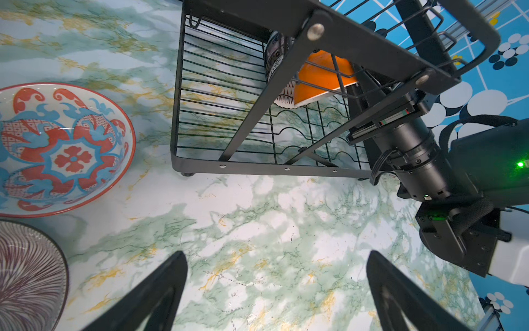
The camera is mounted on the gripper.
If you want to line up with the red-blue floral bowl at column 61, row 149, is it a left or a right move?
Left
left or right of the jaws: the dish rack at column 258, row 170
Left
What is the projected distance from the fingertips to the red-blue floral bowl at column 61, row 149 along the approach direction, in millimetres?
About 128 millimetres
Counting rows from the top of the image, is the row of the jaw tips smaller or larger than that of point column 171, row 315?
Smaller
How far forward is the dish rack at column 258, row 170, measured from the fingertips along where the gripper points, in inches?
About 6.4 inches
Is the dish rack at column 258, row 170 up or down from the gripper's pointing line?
Down
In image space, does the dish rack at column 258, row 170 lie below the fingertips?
No
